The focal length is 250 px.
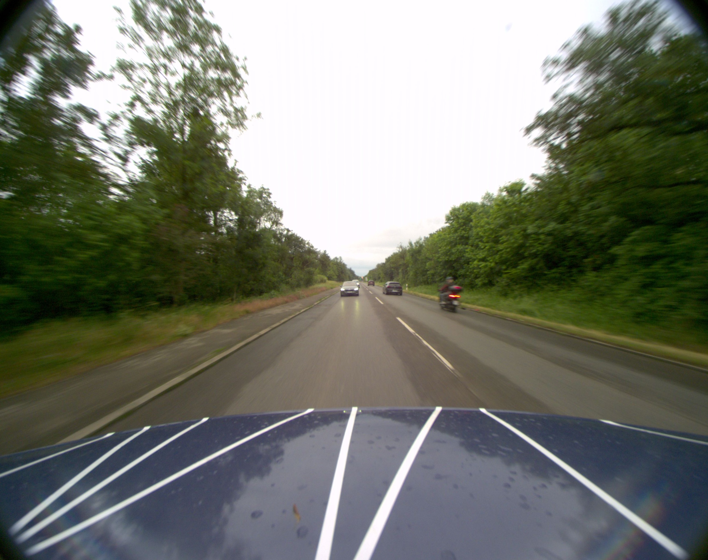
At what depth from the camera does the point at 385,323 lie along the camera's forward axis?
9.11 meters

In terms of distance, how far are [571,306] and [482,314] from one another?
369 centimetres

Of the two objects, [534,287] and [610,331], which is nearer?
[610,331]

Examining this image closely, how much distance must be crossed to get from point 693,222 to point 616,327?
4.73 m

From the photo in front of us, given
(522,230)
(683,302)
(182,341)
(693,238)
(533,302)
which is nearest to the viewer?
(182,341)

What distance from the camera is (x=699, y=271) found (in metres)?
6.83

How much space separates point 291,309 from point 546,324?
11863 mm

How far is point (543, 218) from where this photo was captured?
1538cm

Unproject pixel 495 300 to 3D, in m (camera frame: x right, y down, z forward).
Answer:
(8.82, 1.09, 15.62)

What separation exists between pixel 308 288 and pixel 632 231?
22.9 m

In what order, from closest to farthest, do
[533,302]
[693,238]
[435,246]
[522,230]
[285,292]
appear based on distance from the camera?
[693,238] < [533,302] < [522,230] < [285,292] < [435,246]

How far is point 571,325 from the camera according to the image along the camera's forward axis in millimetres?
9522

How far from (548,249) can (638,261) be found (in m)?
4.35

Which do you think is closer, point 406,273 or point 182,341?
point 182,341

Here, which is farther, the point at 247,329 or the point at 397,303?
the point at 397,303

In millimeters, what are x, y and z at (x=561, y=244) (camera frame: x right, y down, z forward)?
(11049, -2031, 13352)

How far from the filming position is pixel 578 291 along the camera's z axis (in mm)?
11369

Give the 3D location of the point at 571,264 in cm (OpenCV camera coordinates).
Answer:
(1117, -94, 1288)

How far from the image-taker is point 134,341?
221 inches

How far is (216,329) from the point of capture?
8322 mm

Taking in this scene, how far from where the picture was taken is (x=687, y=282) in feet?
25.4

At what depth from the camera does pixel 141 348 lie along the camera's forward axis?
559 centimetres

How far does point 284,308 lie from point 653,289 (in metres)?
15.6
